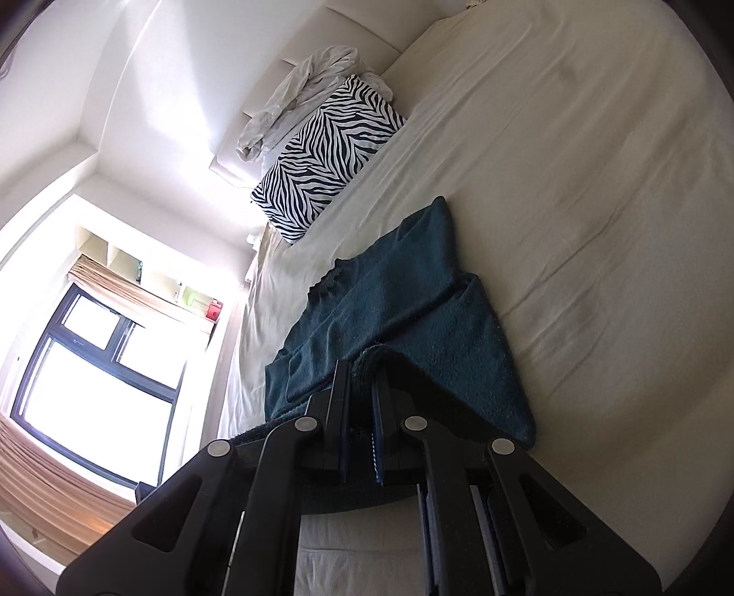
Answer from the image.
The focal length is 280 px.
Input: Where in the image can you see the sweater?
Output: (413, 312)
